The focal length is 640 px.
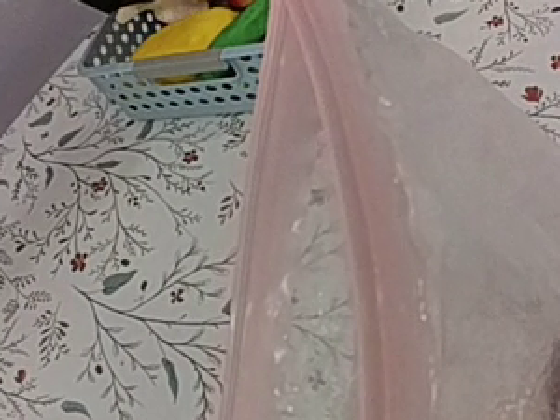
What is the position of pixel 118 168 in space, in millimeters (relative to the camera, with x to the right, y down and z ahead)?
(-143, -38, 553)

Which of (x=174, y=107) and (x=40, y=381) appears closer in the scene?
(x=40, y=381)

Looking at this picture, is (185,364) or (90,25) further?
(90,25)

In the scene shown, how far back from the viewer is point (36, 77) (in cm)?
72.8

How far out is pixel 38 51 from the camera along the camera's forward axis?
0.72m

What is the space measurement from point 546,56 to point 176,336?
0.35 metres

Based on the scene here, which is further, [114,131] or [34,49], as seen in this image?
[34,49]

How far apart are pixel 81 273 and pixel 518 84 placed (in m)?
0.37

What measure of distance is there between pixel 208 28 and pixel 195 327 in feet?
0.82

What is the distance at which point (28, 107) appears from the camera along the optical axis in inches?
26.33

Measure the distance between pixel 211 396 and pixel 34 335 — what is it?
0.587 ft

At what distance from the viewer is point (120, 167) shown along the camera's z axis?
0.55 m

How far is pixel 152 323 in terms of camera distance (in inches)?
17.70

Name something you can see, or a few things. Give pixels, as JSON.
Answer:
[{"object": "zip-top bag", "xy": [476, 262]}, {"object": "pinkish zipper", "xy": [374, 228]}]

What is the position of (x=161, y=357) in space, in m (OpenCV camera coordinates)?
(-0.083, 0.101, 0.431)

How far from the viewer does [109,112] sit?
1.979 ft

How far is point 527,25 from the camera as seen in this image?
0.48 m

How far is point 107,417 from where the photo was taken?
0.42m
